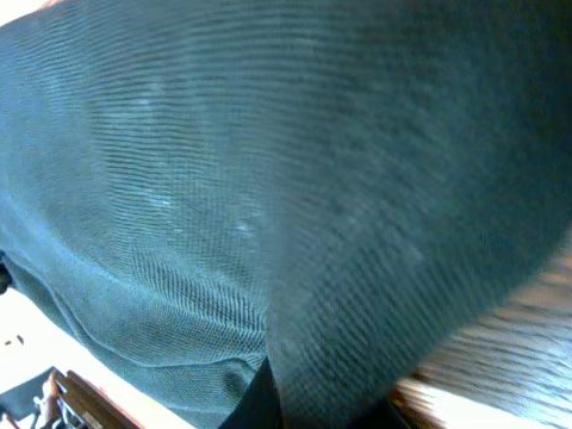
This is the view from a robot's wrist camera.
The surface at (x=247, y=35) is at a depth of 0.08 metres.
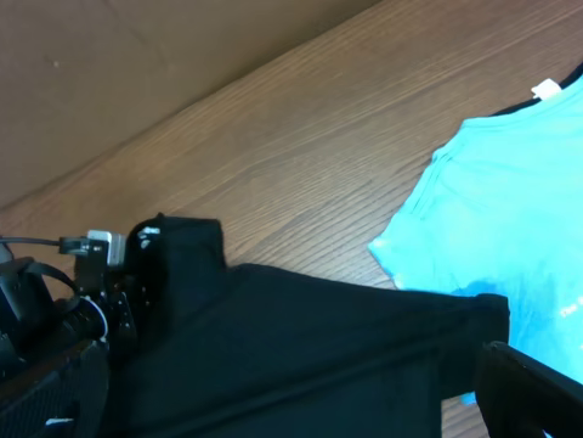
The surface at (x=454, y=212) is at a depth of 0.49 metres.
